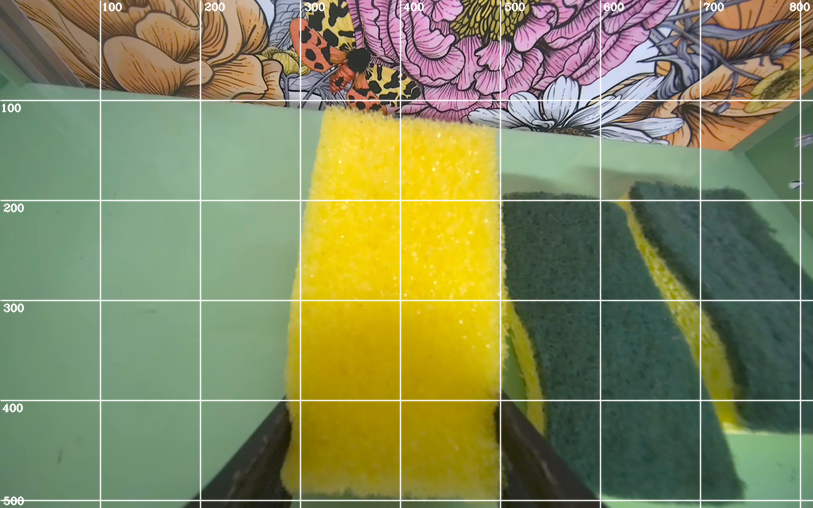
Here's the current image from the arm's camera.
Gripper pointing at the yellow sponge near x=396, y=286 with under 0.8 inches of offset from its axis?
no

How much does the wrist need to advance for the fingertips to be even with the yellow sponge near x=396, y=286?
I'd say 0.5 inches.

